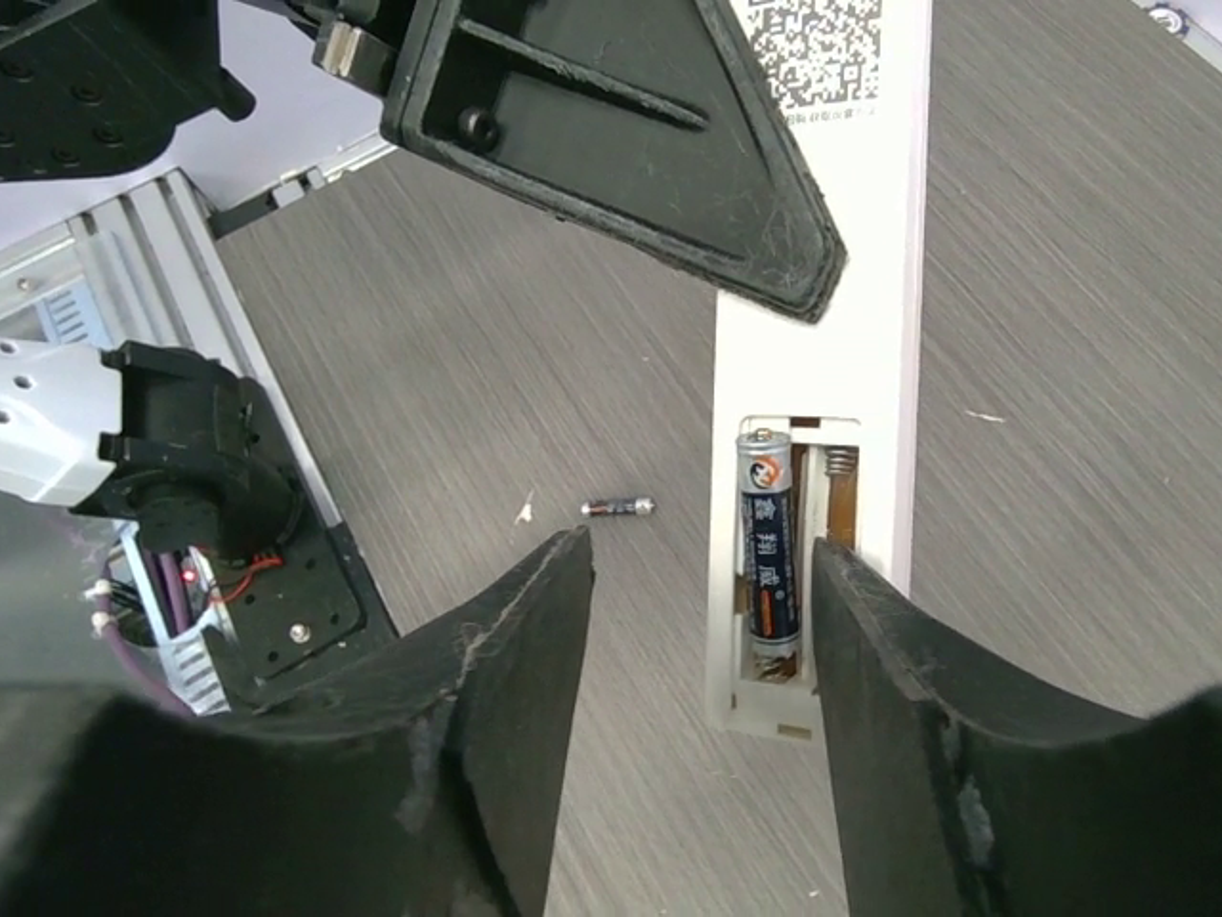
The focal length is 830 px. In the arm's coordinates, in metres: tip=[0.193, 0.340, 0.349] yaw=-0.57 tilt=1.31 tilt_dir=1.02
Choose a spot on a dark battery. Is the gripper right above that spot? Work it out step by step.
Dark battery: at (762, 447)
Spot straight below the gripper: (701, 567)
Offset right in the picture ≈ 0.012 m
Offset up in the picture ≈ 0.018 m
Picture right, in the arm's axes = (cos(yaw), sin(yaw)) = (cos(-0.57), sin(-0.57)) = (0.842, -0.540)
Picture up, in the arm's axes = (-sin(yaw), cos(yaw)) = (0.540, 0.842)
Move = offset right · picture right + offset up · picture up = 0.012 · (0.842, -0.540) + 0.018 · (0.540, 0.842) = (0.020, 0.009) m
Target = tip + move = (0.193, 0.340) + (0.020, 0.009) = (0.213, 0.349) m
Distance to move = √(0.020² + 0.009²) = 0.022 m
Lined up (within 0.02 m)? 0.022 ≥ 0.02, so no
